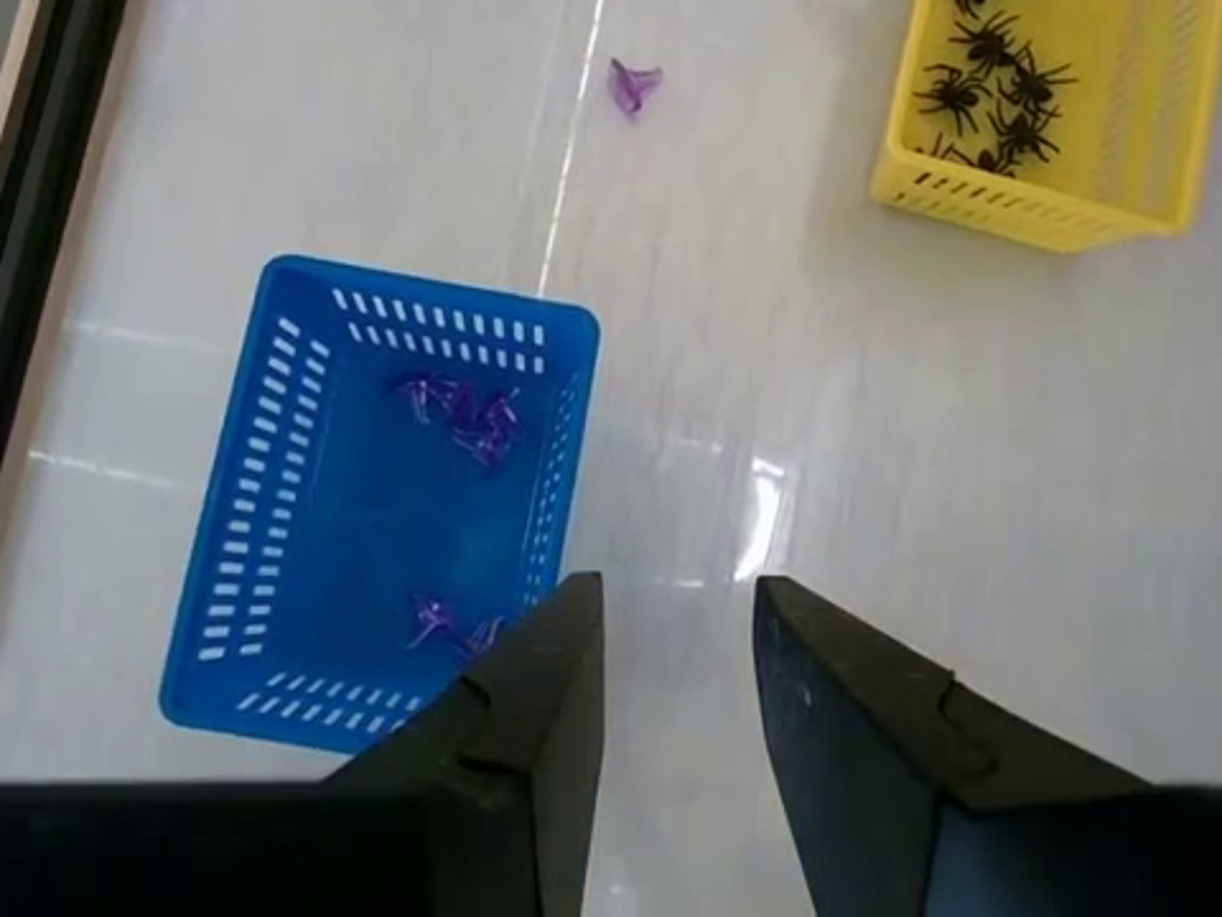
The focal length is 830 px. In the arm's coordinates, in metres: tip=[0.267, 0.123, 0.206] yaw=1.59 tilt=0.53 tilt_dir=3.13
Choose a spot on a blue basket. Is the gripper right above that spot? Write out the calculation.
Blue basket: at (360, 520)
Spot straight below the gripper: (629, 613)
Error right in the picture ~ -0.101 m
Error up in the picture ~ 0.035 m
Picture right, in the arm's axes = (cos(yaw), sin(yaw)) = (cos(1.59), sin(1.59)) = (-0.019, 1.000)
Picture up, in the arm's axes = (-sin(yaw), cos(yaw)) = (-1.000, -0.019)
Move = error right * picture right + error up * picture up = -0.101 * (-0.019, 1.000) + 0.035 * (-1.000, -0.019) = (-0.033, -0.102) m
Goal = tip + move = (0.267, 0.123) + (-0.033, -0.102) = (0.234, 0.021) m
Distance to move = sqrt((-0.033)**2 + (-0.102)**2) = 0.107 m
Lined up (within 0.02 m)? 0.107 >= 0.02, so no
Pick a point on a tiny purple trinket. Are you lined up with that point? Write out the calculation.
Tiny purple trinket: at (632, 85)
Spot straight below the gripper: (629, 613)
Error right in the picture ~ 0.003 m
Error up in the picture ~ 0.218 m
Picture right, in the arm's axes = (cos(yaw), sin(yaw)) = (cos(1.59), sin(1.59)) = (-0.019, 1.000)
Picture up, in the arm's axes = (-sin(yaw), cos(yaw)) = (-1.000, -0.019)
Move = error right * picture right + error up * picture up = 0.003 * (-0.019, 1.000) + 0.218 * (-1.000, -0.019) = (-0.218, -0.001) m
Goal = tip + move = (0.267, 0.123) + (-0.218, -0.001) = (0.049, 0.122) m
Distance to move = sqrt((-0.218)**2 + (-0.001)**2) = 0.218 m
Lined up (within 0.02 m)? 0.218 >= 0.02, so no
